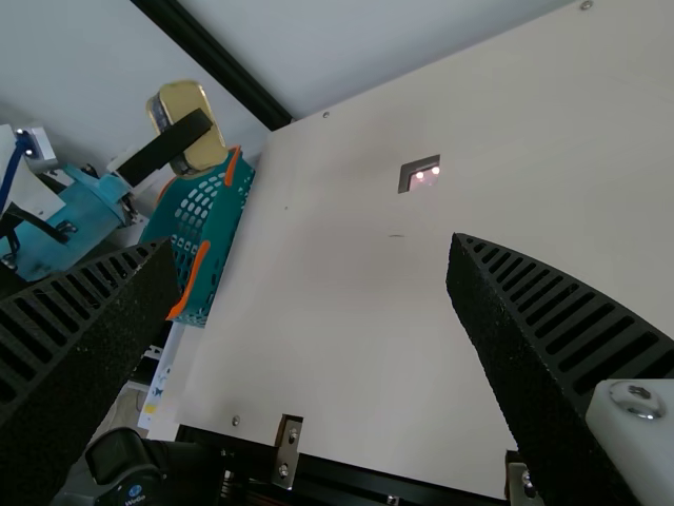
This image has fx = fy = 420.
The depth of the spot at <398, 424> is 17.2 in.
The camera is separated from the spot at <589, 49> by 19.6 in.
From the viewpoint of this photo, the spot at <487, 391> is 15.7 in away.
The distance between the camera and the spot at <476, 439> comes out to 15.2 in.
